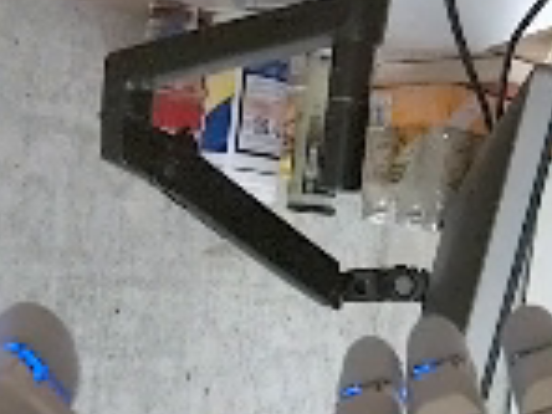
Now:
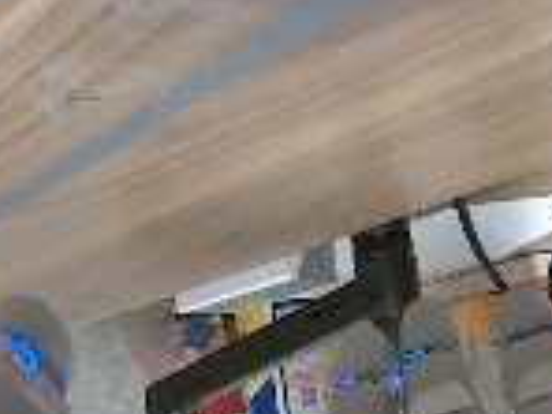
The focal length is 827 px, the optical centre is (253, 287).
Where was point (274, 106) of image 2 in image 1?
out of view
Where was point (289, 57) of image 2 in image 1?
out of view
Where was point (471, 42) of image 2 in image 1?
out of view
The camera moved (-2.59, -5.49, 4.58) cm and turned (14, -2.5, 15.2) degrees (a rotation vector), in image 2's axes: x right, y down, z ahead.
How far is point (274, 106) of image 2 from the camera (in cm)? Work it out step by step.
Same point in image 1: out of view, so can't triangulate
Estimated depth ≈ 32.3 cm
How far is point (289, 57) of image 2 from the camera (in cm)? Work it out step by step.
Same point in image 1: out of view, so can't triangulate
Estimated depth ≈ 28.2 cm
